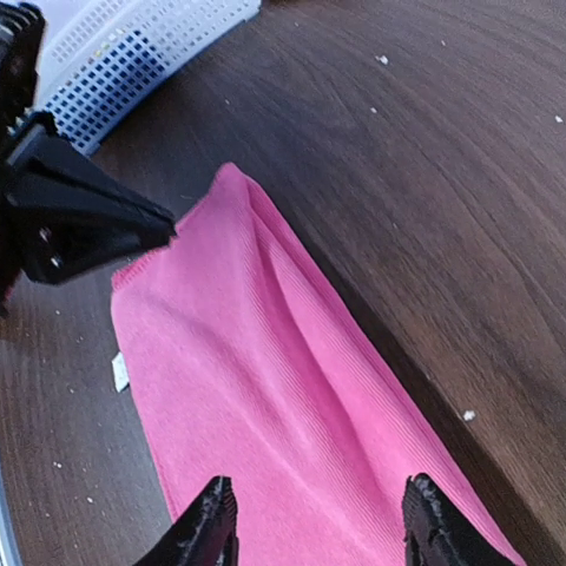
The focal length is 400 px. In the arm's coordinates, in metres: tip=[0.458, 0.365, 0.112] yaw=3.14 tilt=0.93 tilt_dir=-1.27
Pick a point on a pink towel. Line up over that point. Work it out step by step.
Pink towel: at (262, 388)
Spot straight below the gripper: (388, 478)
Gap right in the picture ≈ -0.062 m
Gap up in the picture ≈ 0.047 m
Picture right, in the arm's axes = (cos(yaw), sin(yaw)) = (cos(3.14), sin(3.14)) = (-1.000, 0.002)
Picture up, in the arm's axes = (-sin(yaw), cos(yaw)) = (-0.002, -1.000)
Move = gap right * picture right + gap up * picture up = -0.062 * (-1.000, 0.002) + 0.047 * (-0.002, -1.000) = (0.062, -0.047) m
New position = tip + move = (0.458, 0.365) + (0.062, -0.047) = (0.520, 0.318) m
Length of the move = sqrt(0.062^2 + (-0.047)^2) = 0.078 m
Lined up before the move (within 0.02 m)? 0.078 >= 0.02, so no
